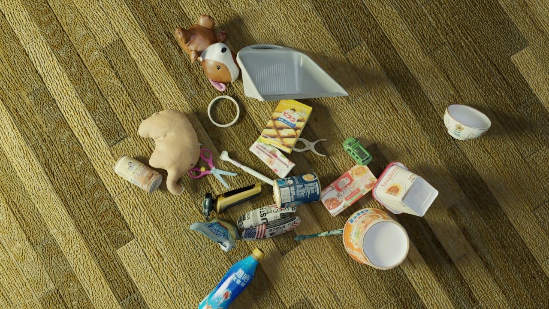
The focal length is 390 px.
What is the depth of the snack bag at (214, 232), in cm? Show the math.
Edge pixels: (194, 222), (234, 247)
Actual span parallel to the image plane ≈ 11.6 cm
Span in pixels = sqrt((234 - 194)^2 + (247 - 222)^2) = 47 px
Distance = focal length * actual span / span in pixels = 390 * 11.6 / 47 = 96.3 cm
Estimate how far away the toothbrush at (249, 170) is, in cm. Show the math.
Edge pixels: (221, 153), (271, 185)
Actual span parallel to the image plane ≈ 16.1 cm
Span in pixels = sqrt((271 - 221)^2 + (185 - 153)^2) = 59 px
Distance = focal length * actual span / span in pixels = 390 * 16.1 / 59 = 106.4 cm
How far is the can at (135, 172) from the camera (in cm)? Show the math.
Edge pixels: (116, 161), (159, 185)
Actual span parallel to the image plane ≈ 13.1 cm
Span in pixels = sqrt((159 - 116)^2 + (185 - 161)^2) = 49 px
Distance = focal length * actual span / span in pixels = 390 * 13.1 / 49 = 104.3 cm
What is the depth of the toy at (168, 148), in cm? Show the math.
Edge pixels: (154, 113), (182, 192)
Actual span parallel to the image plane ≈ 22.2 cm
Span in pixels = sqrt((182 - 154)^2 + (192 - 113)^2) = 84 px
Distance = focal length * actual span / span in pixels = 390 * 22.2 / 84 = 103.1 cm
